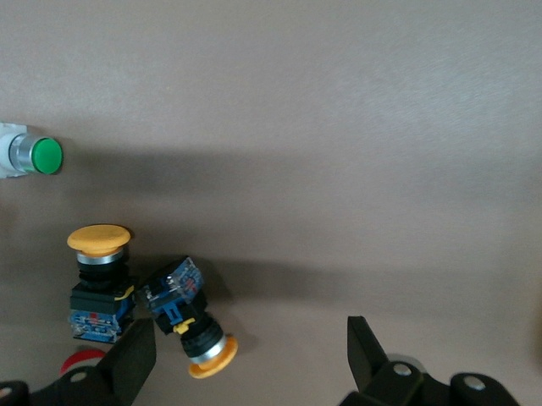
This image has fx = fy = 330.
Work out which of point <81, 348> and point <220, 68> is closer to the camera. Reply in plain English. -> That would be point <220, 68>.
i need the depth for point <507, 198>
Reply in plain English. -> Point <507, 198> sits about 21.3 cm away.
Pick the nearer of point <91, 209> and point <246, 13>. Reply in plain English. -> The nearer one is point <246, 13>.
Need depth of point <318, 371> from the camera. Reply in plain English. -> The camera is 25.1 cm from point <318, 371>.
What's the camera's distance to point <35, 132>? Reply in plain English. -> Looks like 23.3 cm.
